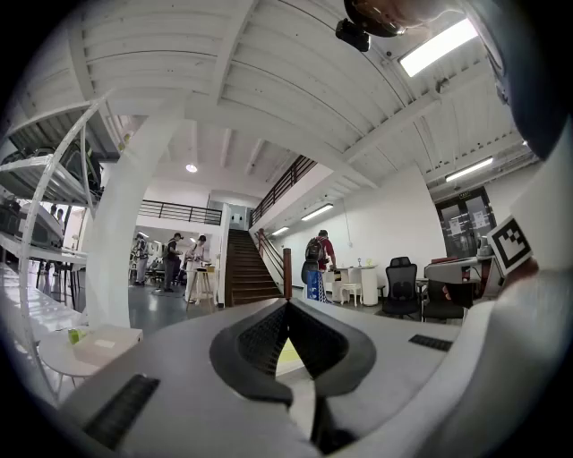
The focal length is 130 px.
- More than 5 ft between the camera and the spot at (332, 168)?
- yes
- how far is the spot at (264, 224) from the spot at (189, 152) in real life
Report lengths in feet. Answer in a sentence.
- I'd say 18.0 ft.
- How far is the spot at (264, 224) from where the picture was taken? Report lengths in feet. Answer in a sentence.
- I'd estimate 16.4 ft.
- What distance is there between the spot at (332, 168) and the spot at (331, 277)? Report lengths in feet. Tell me briefly.
- ~6.9 ft
- Estimate depth: the spot at (331, 277). Report lengths in feet. Tell me briefly.
- Roughly 8.7 ft from the viewpoint.
- Guess how far the spot at (189, 152) is from the lens. Report lengths in feet. Tell me briefly.
- Maybe 17.4 ft.
- What is the distance between the camera and the spot at (339, 264)? Report lengths in feet. Tell me briefly.
- Estimated at 11.2 ft.
